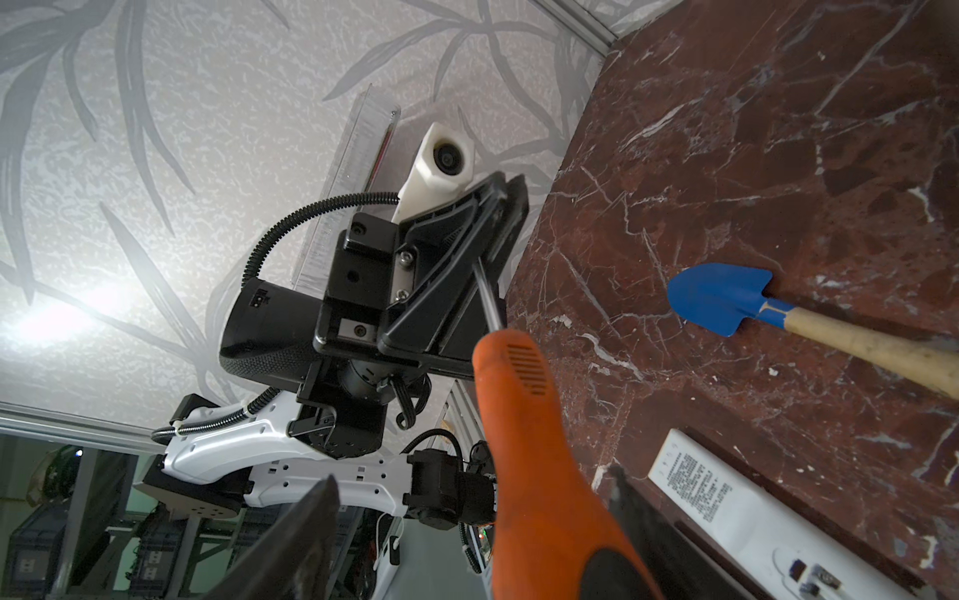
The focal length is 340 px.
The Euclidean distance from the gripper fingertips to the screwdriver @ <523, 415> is 34 millimetres.
